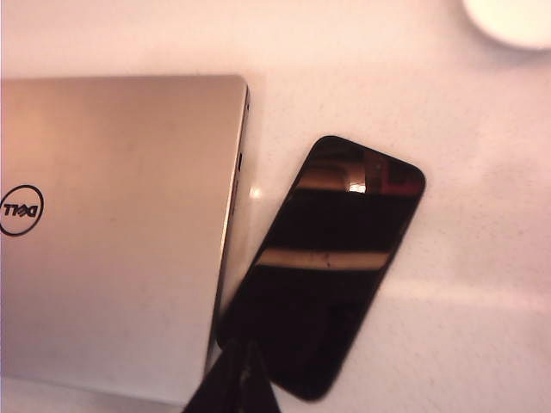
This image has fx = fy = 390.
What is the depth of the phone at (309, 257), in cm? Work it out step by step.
True span ~ 7.8 cm
Edge pixels: (266, 236), (374, 290)
Apparent span = sqrt((374 - 266)**2 + (290 - 236)**2) = 121 px
Depth = focal length * true span / apparent span = 390 * 7.8 / 121 = 25.1 cm
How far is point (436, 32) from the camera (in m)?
0.29
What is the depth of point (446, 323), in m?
0.24
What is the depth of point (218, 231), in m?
0.26
